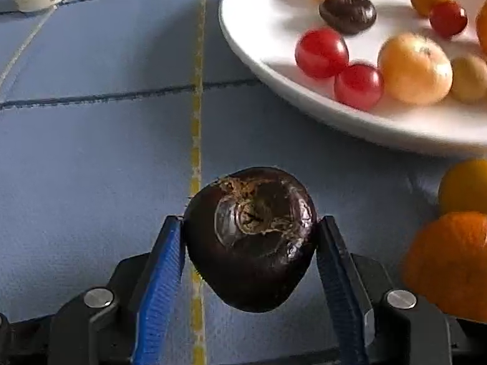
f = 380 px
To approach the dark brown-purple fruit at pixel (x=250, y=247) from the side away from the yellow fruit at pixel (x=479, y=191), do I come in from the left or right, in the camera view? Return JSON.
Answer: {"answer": "left"}
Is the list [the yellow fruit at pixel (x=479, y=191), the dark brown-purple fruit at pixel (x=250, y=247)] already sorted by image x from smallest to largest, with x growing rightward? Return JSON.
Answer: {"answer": "no"}
